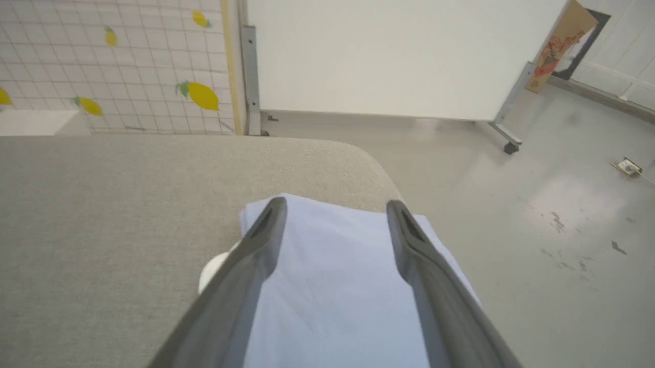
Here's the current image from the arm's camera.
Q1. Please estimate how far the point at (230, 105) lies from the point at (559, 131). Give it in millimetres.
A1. Approximately 1819 millimetres.

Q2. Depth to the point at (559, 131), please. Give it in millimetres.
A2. Approximately 1468 millimetres.

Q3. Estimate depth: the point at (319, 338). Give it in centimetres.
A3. Approximately 17.2 centimetres.

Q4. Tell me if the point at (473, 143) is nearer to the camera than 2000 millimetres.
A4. Yes.

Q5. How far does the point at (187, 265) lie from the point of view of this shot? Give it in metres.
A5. Approximately 0.217 metres.

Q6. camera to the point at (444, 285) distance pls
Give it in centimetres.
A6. Approximately 6.8 centimetres.

